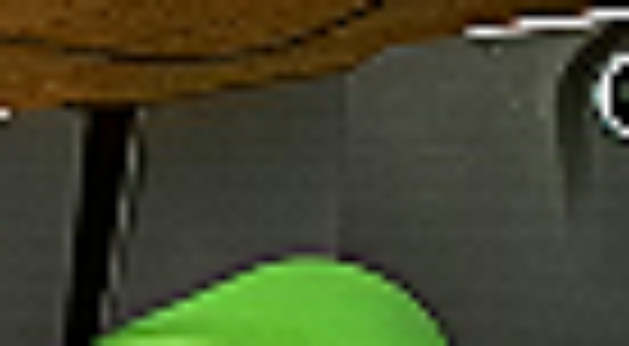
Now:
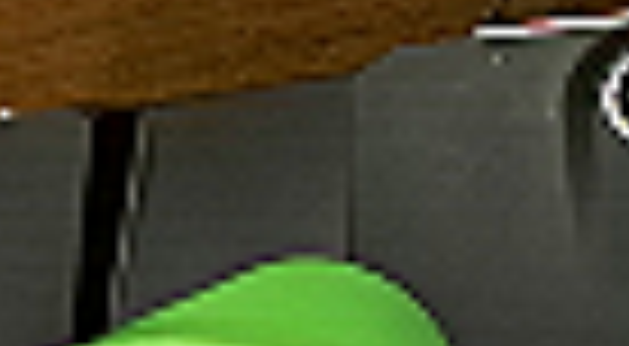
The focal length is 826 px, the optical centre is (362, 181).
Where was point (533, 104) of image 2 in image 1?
moved
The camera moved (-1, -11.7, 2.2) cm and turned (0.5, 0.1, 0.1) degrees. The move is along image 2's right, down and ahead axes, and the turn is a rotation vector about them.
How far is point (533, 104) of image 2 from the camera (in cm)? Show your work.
In image 1: it moved, so can't triangulate
Depth ≈ 46.8 cm
